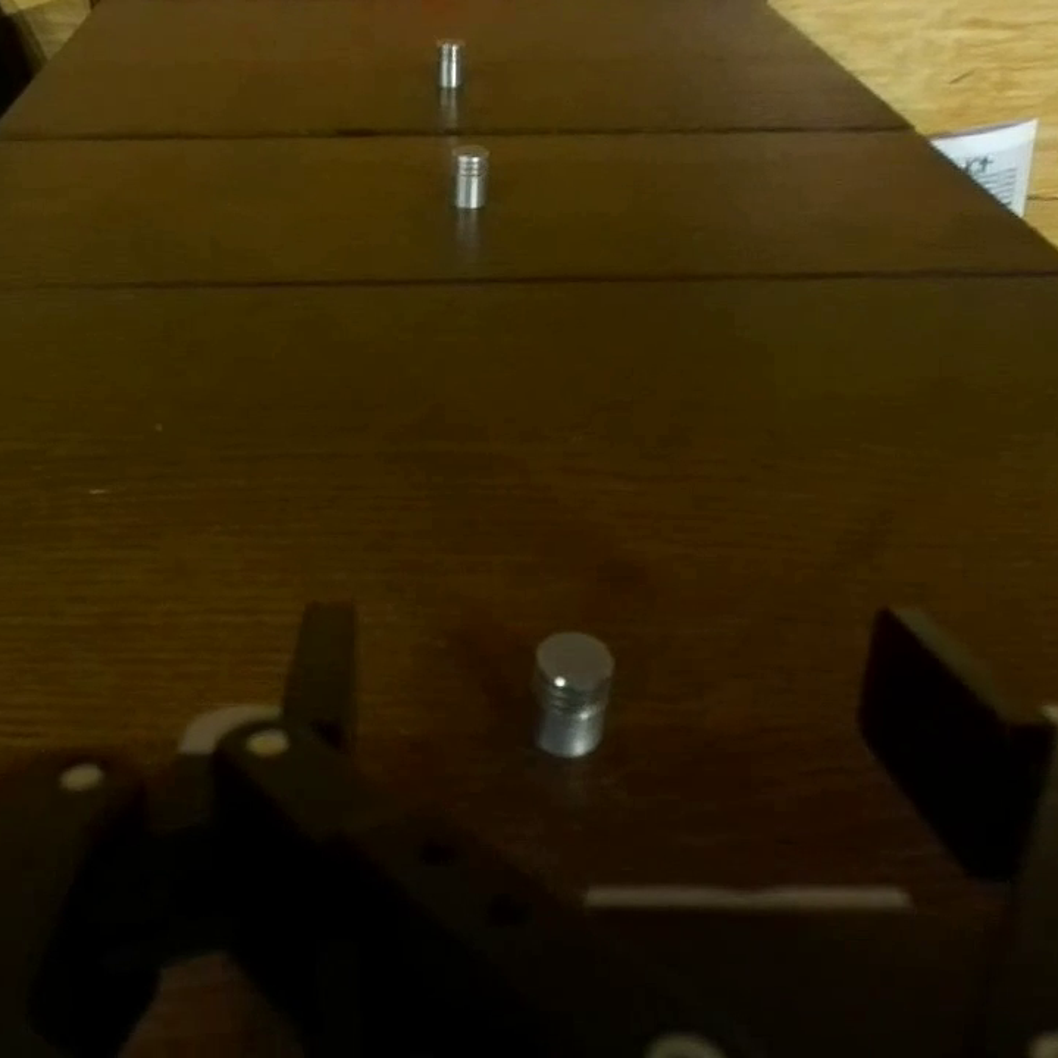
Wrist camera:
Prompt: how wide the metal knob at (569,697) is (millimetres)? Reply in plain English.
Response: The metal knob at (569,697) is approximately 11mm in width.

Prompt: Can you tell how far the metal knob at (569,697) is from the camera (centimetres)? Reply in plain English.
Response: The depth of the metal knob at (569,697) is 16.5cm.

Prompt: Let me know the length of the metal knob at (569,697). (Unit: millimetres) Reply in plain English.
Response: The span of the metal knob at (569,697) along its longest direction is 20mm.

